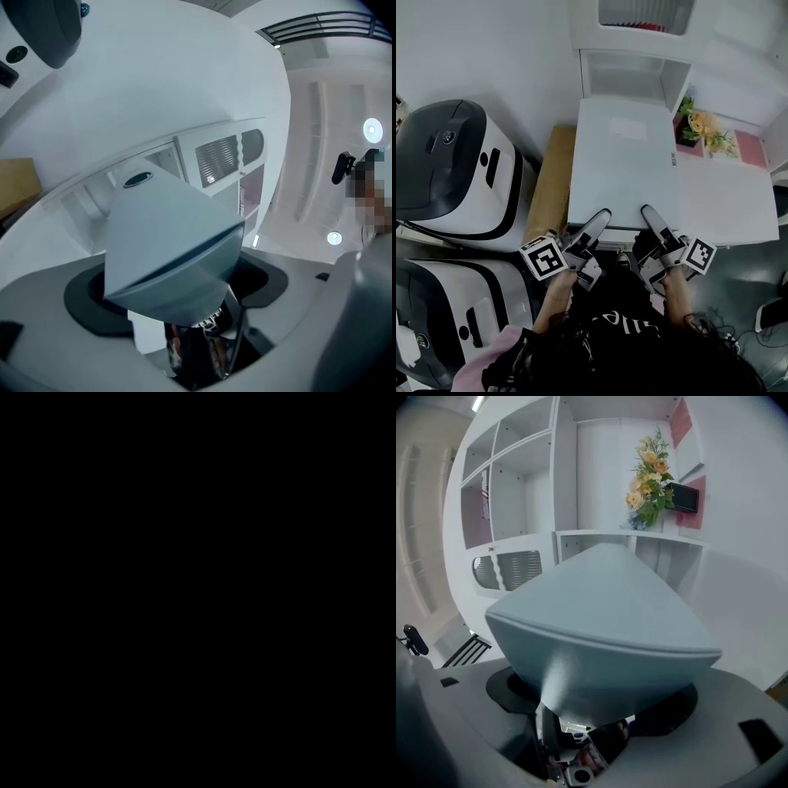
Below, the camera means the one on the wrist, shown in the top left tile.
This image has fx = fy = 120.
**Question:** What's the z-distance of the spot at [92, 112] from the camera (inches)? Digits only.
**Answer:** 13.3

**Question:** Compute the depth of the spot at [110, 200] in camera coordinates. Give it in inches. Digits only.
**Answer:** 20.4

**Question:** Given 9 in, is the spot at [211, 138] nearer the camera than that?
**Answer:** no

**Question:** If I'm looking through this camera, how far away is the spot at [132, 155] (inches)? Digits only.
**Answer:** 13.0

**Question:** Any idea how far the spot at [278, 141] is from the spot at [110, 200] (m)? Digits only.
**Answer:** 2.071

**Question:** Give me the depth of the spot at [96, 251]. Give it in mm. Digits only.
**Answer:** 357

